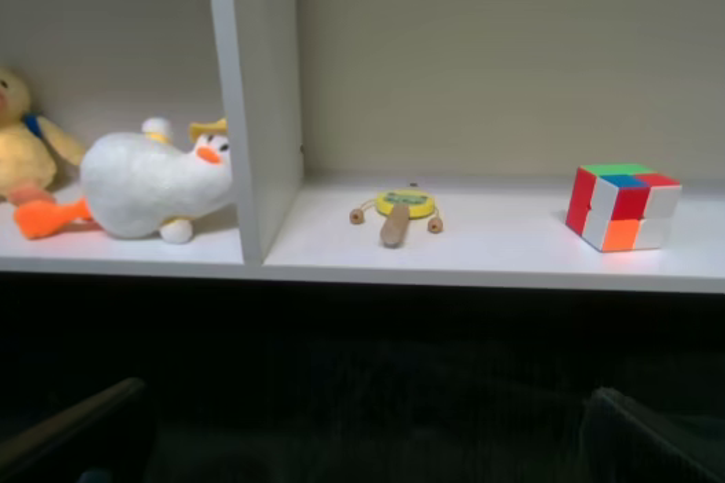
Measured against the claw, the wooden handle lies right.
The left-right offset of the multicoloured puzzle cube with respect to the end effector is 0.168 m right.
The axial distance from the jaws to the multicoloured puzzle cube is 0.216 m.
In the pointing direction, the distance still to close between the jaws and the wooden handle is 0.246 m.
